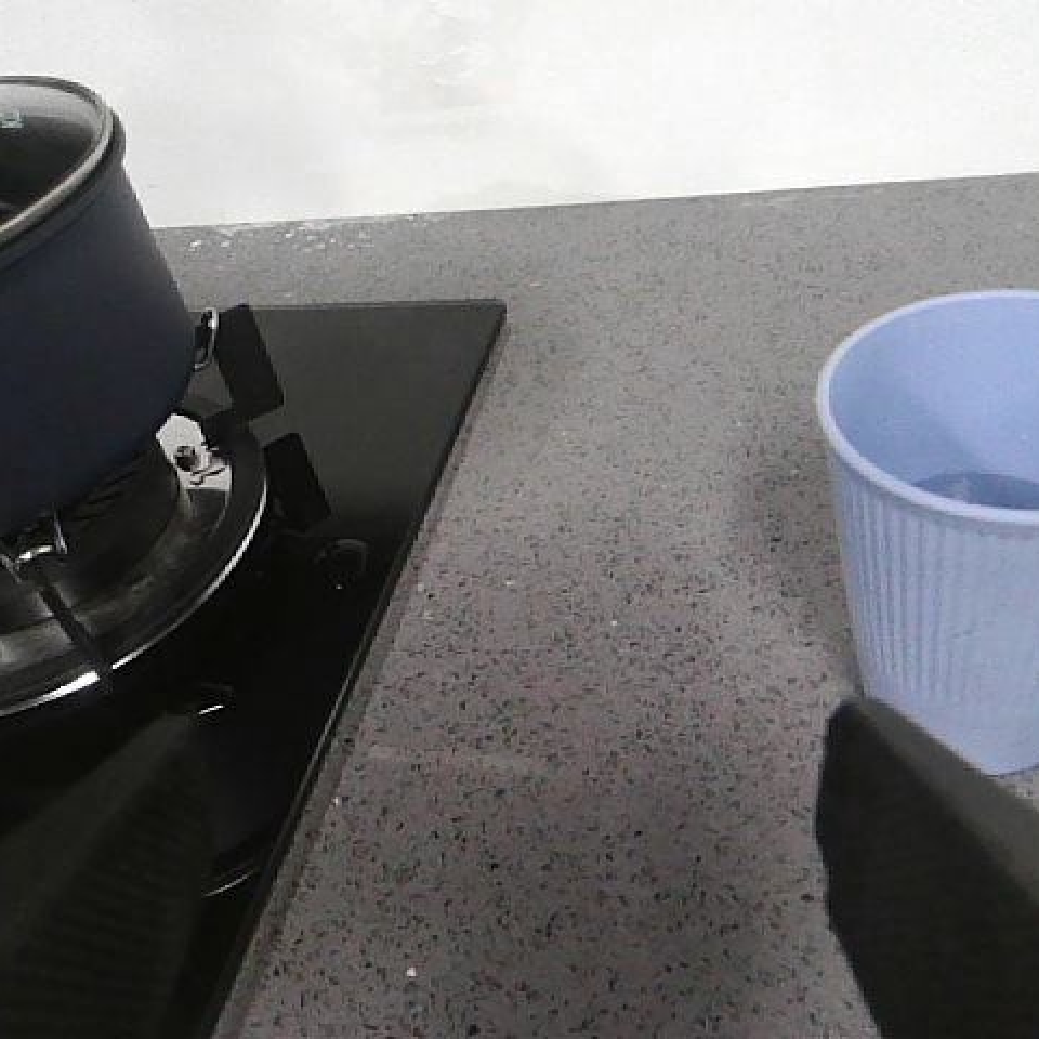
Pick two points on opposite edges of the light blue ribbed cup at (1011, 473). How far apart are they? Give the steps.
True size: about 12.1 cm
Endpoints: (1011, 291), (1011, 769)
Apparent size = 769 - 291 = 478 px
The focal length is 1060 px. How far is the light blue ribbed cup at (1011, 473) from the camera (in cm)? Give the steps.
Distance = focal length * true size / apparent size = 1060 * 12.1 / 478 = 26.8 cm
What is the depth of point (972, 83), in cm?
48.7
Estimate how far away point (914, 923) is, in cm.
9.3
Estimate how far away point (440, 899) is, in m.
0.286
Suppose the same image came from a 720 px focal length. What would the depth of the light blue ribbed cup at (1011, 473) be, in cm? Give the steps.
Distance = focal length * true size / apparent size = 720 * 12.1 / 478 = 18.2 cm
